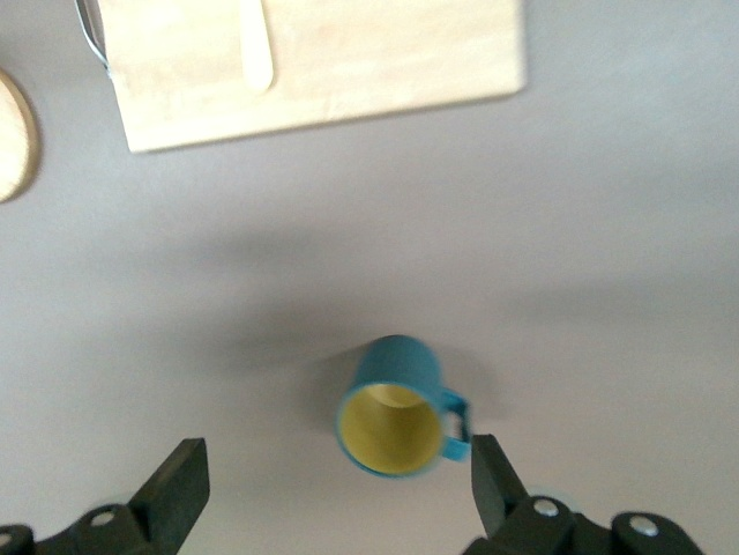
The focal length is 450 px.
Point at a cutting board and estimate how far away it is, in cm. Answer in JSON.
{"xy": [350, 58], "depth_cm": 34.4}
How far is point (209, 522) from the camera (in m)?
0.49
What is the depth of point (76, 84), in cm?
38.2
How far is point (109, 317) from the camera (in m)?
0.44
